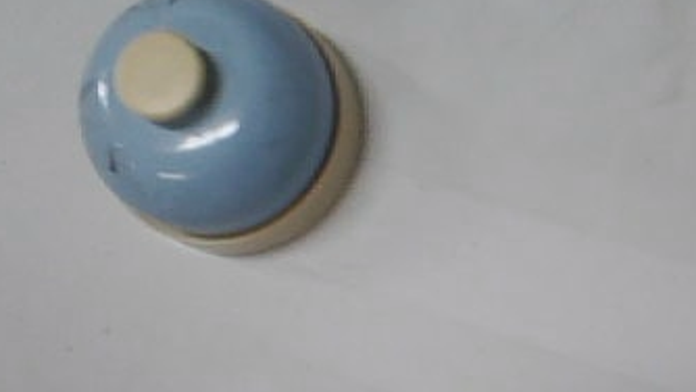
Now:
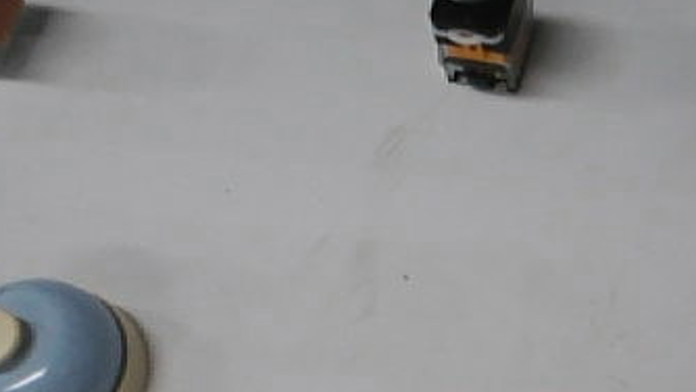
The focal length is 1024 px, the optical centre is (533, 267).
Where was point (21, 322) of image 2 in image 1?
[204, 58]
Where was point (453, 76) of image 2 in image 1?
out of view
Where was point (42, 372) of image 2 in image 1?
[229, 132]
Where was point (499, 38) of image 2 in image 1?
out of view
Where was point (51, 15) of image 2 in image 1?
out of view
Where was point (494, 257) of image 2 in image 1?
out of view
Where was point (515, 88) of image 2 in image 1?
out of view
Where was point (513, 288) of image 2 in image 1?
out of view
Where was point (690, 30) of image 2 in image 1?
out of view
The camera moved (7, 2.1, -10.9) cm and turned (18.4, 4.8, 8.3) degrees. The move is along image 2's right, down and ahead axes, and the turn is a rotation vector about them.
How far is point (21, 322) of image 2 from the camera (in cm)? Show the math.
Same point in image 1: (204, 58)
Lens distortion: small
Corrected for the turn = (204, 58) rotated by (-18.4, -4.8, -8.3) degrees = (105, 445)
Shift in y = 445 - 322 = 123 px
Pixels from centre = 445 - 267 = 178 px
Depth = (focal length * move down - pixels from centre * move ahead) / shift = (1024 * 2.1 - 178 * (-10.9)) / 123 = (2150.4 - (-1940.2)) / 123 = 4090.6 / 123 = 33.3 cm
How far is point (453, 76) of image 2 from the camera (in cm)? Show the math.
Same point in image 1: out of view, so can't triangulate
Depth ≈ 40.4 cm
